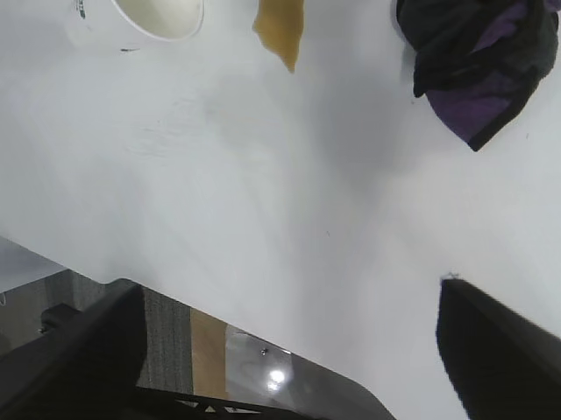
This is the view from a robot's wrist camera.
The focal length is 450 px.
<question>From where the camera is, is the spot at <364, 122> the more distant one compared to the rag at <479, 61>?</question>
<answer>yes</answer>
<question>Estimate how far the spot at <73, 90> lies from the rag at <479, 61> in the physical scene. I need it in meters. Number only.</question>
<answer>0.433</answer>
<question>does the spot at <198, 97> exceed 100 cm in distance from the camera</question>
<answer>no</answer>
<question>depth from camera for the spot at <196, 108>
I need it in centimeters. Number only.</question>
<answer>41.7</answer>
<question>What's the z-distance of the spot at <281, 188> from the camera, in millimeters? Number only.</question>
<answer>382</answer>
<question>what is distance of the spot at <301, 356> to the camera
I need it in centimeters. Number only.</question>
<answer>41.0</answer>
